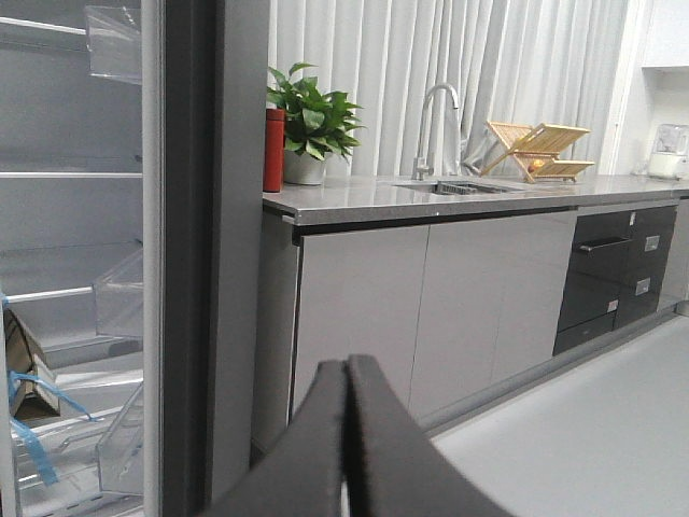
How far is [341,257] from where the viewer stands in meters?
1.273

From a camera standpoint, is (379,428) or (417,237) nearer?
(379,428)

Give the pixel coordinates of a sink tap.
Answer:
(422, 134)

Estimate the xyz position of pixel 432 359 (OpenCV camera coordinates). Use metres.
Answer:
(0.258, 0.346, 1.631)

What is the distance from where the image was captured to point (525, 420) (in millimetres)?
1946

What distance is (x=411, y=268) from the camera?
4.845 ft

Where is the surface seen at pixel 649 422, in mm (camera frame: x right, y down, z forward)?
(1150, 670, 2033)

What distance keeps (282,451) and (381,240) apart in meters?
1.289

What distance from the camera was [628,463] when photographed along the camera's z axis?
178.7 cm

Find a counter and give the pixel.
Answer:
(431, 198)

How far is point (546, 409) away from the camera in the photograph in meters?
2.036

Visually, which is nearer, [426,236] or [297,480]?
[297,480]

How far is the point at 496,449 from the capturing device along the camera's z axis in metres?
1.763

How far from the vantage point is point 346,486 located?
9.3 cm

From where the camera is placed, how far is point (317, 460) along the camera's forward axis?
2.95 inches

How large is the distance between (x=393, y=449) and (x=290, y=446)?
1.5 cm

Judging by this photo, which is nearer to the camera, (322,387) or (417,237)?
(322,387)

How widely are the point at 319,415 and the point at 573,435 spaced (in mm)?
2080

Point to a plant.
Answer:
(313,123)

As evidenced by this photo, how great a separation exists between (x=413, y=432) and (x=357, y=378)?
2.1cm

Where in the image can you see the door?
(242, 215)

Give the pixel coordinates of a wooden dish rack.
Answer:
(538, 151)
